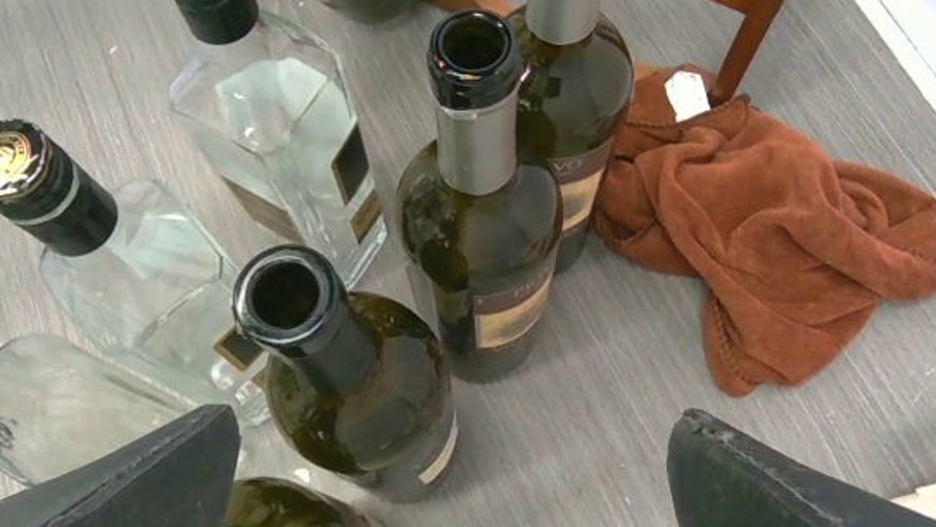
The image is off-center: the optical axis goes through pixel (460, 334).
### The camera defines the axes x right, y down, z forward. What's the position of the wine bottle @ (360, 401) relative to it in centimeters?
[-3.7, 2.5, 27.5]

